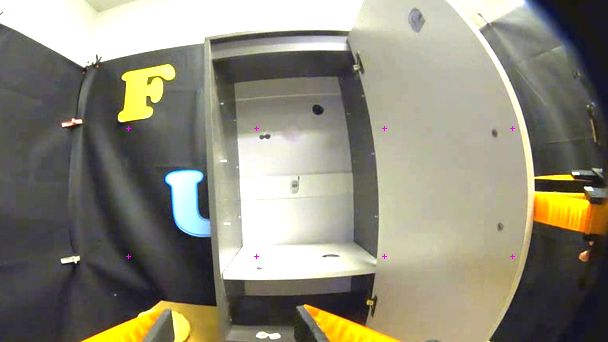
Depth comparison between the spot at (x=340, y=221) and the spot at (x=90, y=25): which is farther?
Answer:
spot at (x=90, y=25)
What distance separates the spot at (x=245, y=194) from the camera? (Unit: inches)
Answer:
31.3
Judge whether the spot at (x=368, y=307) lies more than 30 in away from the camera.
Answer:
No.
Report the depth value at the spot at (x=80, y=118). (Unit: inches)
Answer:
33.9
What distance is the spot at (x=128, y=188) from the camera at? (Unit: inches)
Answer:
34.7
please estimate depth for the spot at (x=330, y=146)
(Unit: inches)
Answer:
32.0
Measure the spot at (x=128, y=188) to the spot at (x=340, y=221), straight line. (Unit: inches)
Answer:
34.3
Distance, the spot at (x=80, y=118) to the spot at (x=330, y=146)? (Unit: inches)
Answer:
46.3
